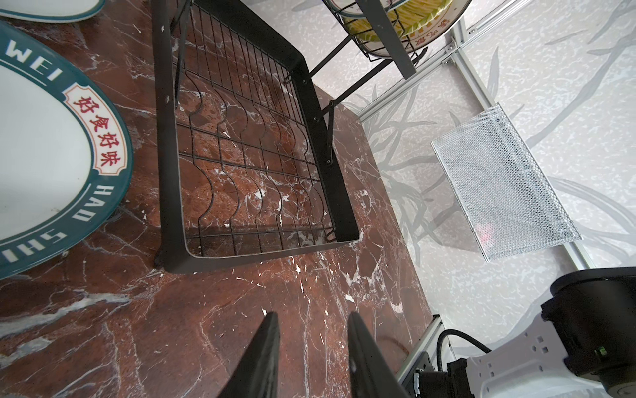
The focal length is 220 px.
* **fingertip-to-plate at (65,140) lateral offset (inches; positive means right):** -8.6
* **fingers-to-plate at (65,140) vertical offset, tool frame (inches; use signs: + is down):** -1.7
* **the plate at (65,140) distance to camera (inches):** 7.6
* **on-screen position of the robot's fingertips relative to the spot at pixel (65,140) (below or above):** below
